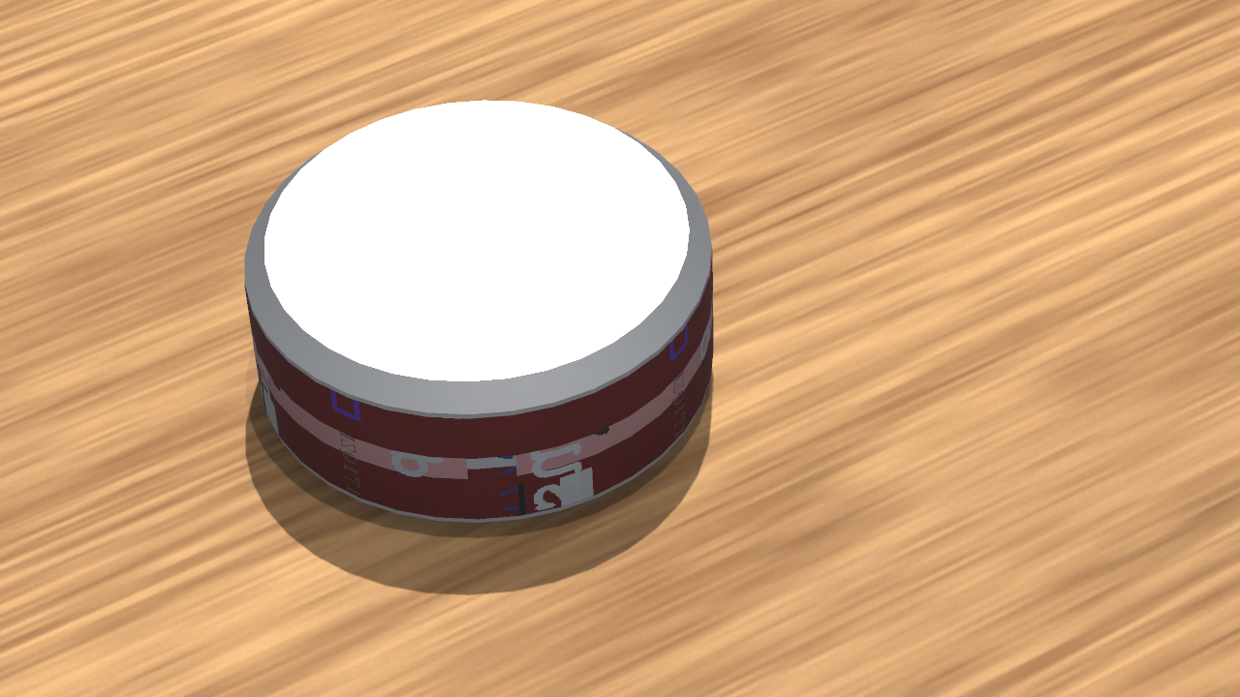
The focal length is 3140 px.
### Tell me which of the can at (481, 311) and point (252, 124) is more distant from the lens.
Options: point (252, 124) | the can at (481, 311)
point (252, 124)

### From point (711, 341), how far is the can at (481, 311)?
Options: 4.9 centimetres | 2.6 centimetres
4.9 centimetres

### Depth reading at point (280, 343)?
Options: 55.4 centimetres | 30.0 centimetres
55.4 centimetres

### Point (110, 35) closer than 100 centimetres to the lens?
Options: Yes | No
Yes

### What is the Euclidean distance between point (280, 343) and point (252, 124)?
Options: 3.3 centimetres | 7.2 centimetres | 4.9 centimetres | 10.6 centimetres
10.6 centimetres

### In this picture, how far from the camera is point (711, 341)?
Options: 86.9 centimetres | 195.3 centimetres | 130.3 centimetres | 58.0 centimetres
58.0 centimetres

